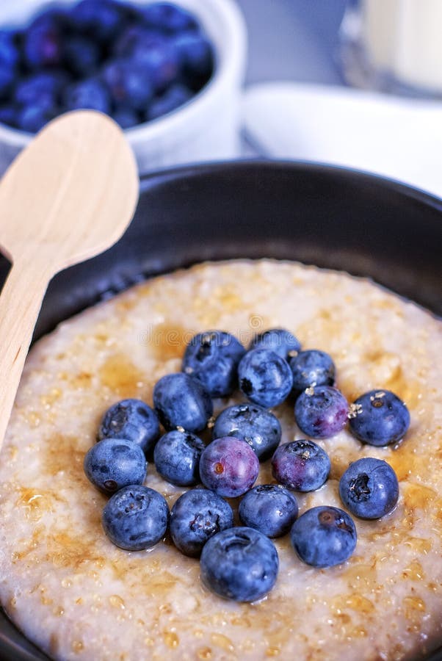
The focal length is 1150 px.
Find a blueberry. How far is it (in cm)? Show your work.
Location: (239, 564)
Edges: (200, 560), (277, 568)
Size in pixels = √((277 - 200)² + (568 - 560)²) = 77 px
True size ≈ 1.6 cm
Distance from the camera = focal length · true size / size in pixels = 1150 · 1.6 / 77 = 23.9 cm
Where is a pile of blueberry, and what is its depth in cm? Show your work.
Location: (241, 460)
Edges: (91, 480), (404, 434)
Size in pixels = √((404 - 91)² + (480 - 434)²) = 316 px
True size ≈ 7.0 cm
Distance from the camera = focal length · true size / size in pixels = 1150 · 7.0 / 316 = 25.5 cm
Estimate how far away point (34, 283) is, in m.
0.286
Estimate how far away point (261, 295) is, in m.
0.309
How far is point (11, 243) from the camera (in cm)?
29.8
